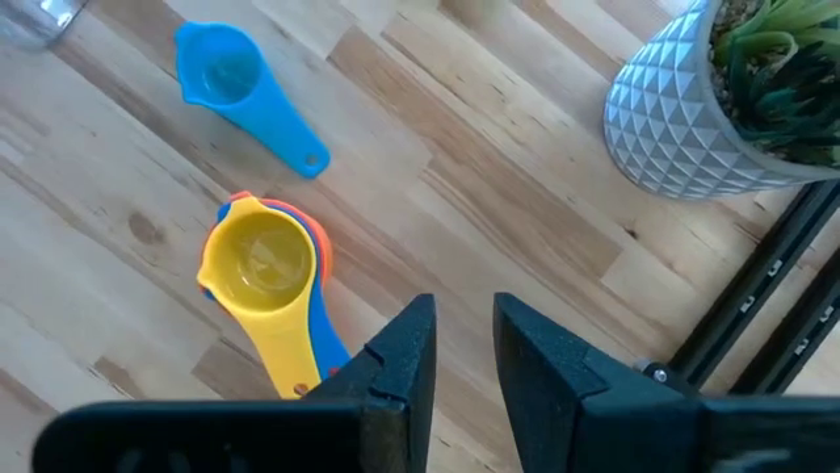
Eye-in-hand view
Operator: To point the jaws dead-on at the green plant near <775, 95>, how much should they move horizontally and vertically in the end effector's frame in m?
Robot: right 0.165 meters, up 0.049 meters
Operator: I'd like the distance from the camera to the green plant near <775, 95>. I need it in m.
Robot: 0.214 meters
